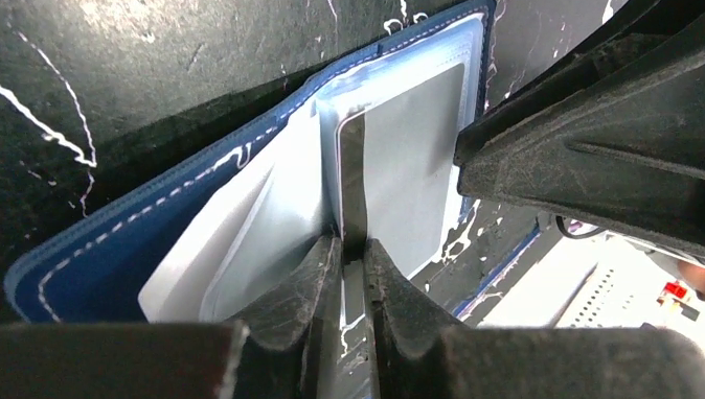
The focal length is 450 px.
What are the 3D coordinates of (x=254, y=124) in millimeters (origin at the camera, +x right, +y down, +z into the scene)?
(-23, -18, 106)

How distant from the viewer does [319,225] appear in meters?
0.141

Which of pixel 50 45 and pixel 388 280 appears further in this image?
pixel 388 280

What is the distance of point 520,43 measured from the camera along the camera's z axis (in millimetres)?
191

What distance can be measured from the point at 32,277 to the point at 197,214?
0.109ft

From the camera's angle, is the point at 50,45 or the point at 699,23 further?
the point at 699,23

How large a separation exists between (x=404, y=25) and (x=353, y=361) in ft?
0.538

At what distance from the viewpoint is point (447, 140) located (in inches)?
6.60

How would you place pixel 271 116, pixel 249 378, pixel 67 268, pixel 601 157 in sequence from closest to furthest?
pixel 249 378, pixel 67 268, pixel 271 116, pixel 601 157

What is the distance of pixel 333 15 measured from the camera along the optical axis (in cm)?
11.1

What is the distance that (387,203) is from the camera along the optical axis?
0.159 meters

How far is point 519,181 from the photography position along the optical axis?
140 mm

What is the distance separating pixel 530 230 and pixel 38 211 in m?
0.344

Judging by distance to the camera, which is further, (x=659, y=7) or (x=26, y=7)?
(x=659, y=7)

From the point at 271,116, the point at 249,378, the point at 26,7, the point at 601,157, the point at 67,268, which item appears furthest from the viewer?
the point at 601,157

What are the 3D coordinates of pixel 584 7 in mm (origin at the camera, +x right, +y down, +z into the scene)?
(117, -97, 222)

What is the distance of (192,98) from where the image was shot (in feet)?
0.311

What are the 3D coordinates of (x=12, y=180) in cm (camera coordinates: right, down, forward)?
(-5.9, -0.3, 7.8)

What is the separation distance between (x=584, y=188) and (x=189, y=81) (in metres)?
0.116

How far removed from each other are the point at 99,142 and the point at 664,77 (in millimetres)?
132

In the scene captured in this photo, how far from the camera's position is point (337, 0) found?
110mm

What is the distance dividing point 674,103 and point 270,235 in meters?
0.116

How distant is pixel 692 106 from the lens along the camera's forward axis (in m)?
0.119
